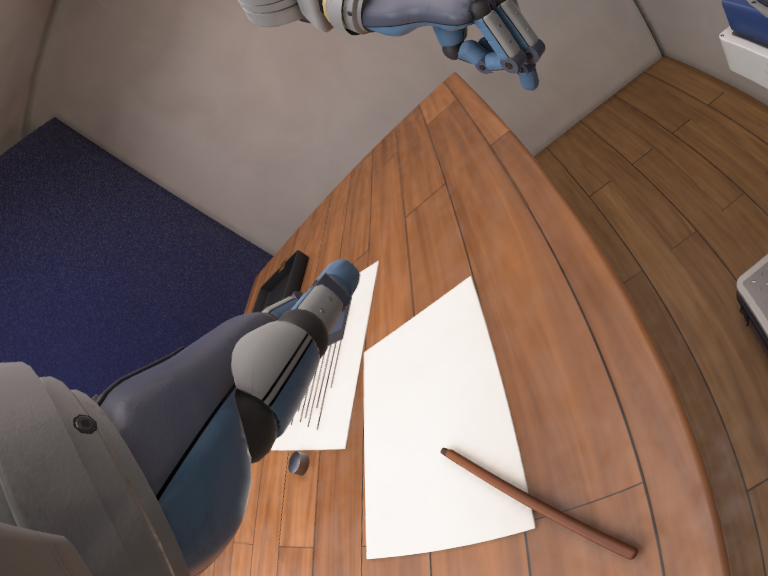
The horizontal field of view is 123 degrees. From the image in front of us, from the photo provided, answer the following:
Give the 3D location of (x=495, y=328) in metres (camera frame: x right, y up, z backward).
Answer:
(0.127, -0.046, -0.395)

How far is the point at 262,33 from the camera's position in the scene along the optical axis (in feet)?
4.024

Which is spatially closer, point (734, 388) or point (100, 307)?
point (734, 388)

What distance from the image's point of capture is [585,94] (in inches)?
55.05

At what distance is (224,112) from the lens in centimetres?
148.0

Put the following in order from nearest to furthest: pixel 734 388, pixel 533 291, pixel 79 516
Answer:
pixel 79 516
pixel 533 291
pixel 734 388

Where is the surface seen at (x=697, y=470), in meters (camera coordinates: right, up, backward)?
(0.225, -0.131, -0.163)

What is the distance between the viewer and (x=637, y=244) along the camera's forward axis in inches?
39.76

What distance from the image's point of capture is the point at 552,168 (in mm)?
1519

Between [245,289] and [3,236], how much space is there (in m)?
1.314

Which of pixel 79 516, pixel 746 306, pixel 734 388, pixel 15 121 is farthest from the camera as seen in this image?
pixel 15 121

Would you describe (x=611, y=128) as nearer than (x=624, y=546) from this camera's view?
No

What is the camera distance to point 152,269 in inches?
57.85

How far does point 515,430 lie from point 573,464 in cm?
7.1

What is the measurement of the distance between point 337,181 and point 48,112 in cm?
189.3

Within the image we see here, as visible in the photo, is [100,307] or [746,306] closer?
[746,306]

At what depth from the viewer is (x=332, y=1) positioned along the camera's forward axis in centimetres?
17.9

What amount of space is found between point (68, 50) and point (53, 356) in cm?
158.1

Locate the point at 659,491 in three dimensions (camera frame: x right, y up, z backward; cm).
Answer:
(20.3, -15.0, -17.9)

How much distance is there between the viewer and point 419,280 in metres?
0.560

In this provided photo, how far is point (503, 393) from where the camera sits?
339mm

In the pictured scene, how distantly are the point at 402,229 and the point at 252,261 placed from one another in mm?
1524

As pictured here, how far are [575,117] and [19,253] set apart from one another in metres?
2.669
